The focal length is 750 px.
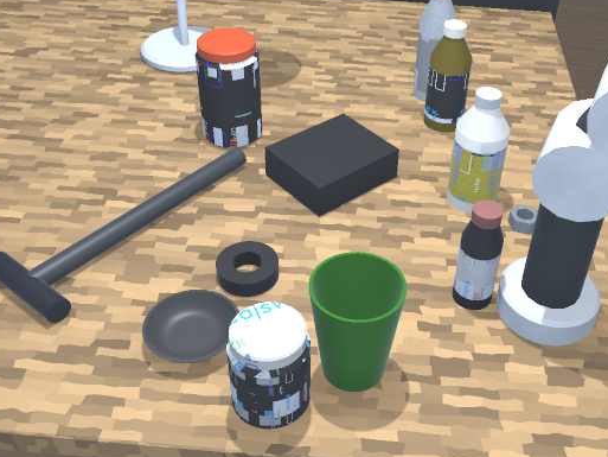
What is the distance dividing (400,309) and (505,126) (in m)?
0.313

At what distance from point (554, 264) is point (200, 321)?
0.356 metres

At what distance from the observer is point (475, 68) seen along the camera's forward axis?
1.188 m

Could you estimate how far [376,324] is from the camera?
2.088 feet

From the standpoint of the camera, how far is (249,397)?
0.653 meters

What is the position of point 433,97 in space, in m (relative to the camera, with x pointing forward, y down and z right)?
(1.021, -0.181, 0.179)

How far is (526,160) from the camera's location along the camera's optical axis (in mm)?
993

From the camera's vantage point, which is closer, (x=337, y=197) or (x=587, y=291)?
(x=587, y=291)

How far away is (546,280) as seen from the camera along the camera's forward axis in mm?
722

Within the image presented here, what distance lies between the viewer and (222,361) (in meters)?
0.743

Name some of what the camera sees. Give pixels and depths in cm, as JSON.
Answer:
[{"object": "box", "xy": [331, 163], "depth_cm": 91.4}, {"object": "bottle", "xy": [448, 78], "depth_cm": 99.0}]

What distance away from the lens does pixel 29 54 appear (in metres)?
1.217

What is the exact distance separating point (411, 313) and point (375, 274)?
4.22 inches

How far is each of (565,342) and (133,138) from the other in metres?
0.623

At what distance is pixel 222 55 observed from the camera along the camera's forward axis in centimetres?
92.2

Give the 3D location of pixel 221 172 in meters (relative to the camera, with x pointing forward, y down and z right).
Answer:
(0.948, -0.070, -0.103)

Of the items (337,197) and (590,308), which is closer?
(590,308)
